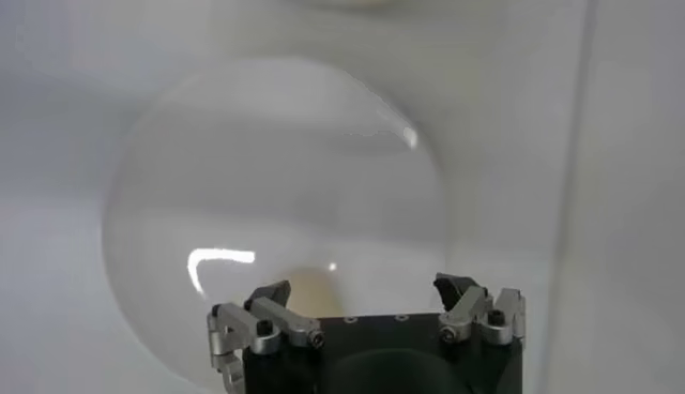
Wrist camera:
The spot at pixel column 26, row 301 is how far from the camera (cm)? About 31.5cm
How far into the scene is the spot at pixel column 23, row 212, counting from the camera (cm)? About 31.5cm
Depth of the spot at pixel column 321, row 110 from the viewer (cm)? About 34.9cm
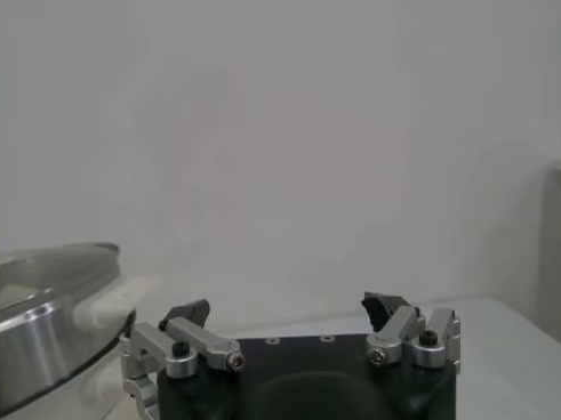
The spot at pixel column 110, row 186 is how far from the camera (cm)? About 63.2cm
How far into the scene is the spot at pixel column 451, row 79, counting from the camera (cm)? About 61.4cm
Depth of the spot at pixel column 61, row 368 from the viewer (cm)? About 28.9cm
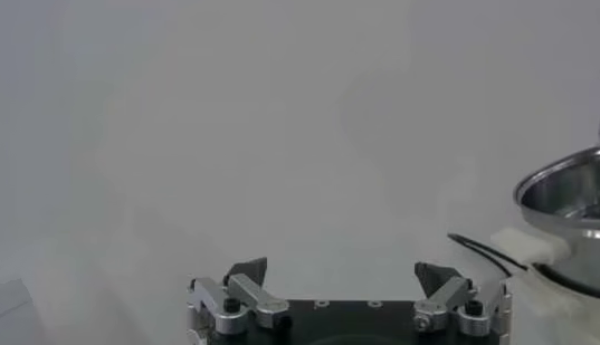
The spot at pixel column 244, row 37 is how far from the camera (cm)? About 63.3cm
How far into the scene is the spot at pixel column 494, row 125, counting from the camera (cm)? About 61.4cm
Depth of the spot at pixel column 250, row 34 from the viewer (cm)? About 63.1cm
